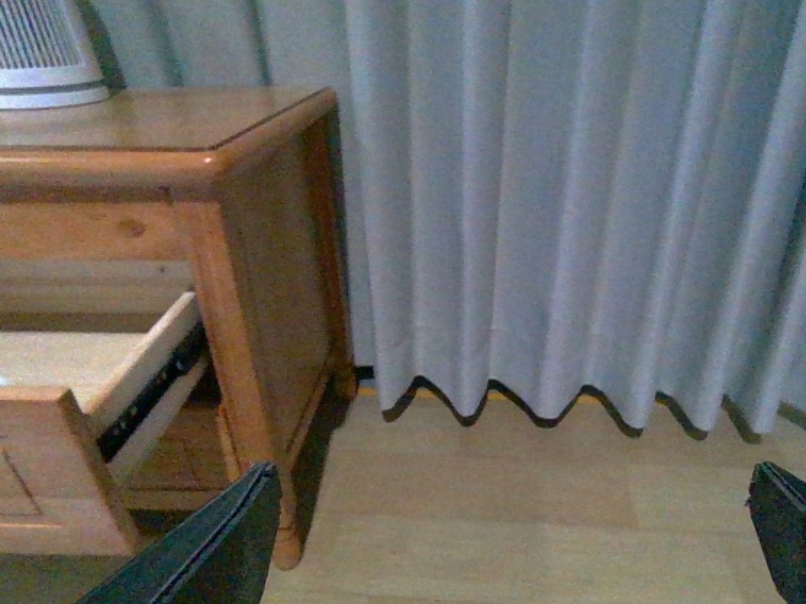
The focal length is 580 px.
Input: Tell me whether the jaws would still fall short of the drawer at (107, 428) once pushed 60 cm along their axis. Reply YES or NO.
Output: NO.
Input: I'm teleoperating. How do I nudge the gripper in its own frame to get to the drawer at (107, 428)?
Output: Left: 26.2 cm, down: 17.9 cm, forward: 24.9 cm.
